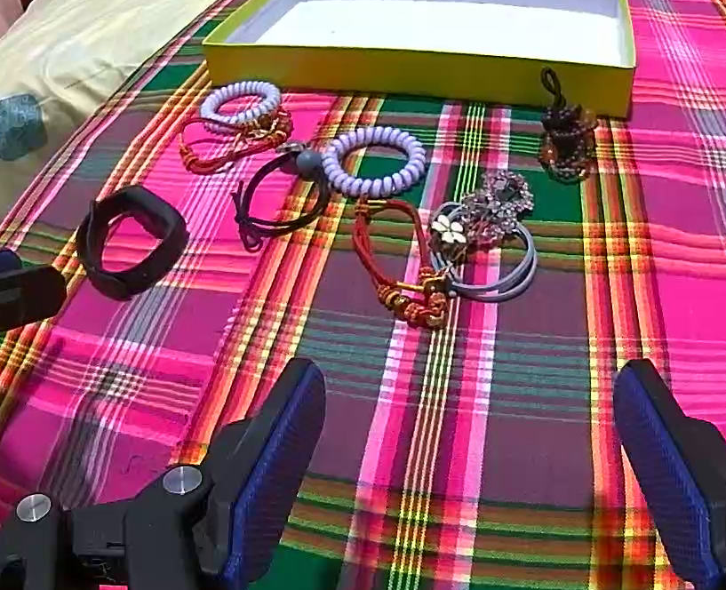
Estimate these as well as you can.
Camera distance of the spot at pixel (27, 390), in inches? 8.6 inches
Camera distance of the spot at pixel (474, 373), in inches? 7.7 inches
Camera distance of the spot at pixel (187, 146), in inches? 12.2 inches
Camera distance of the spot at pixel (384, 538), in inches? 6.4 inches
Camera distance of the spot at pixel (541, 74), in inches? 9.8 inches
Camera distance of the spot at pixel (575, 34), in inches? 13.3 inches
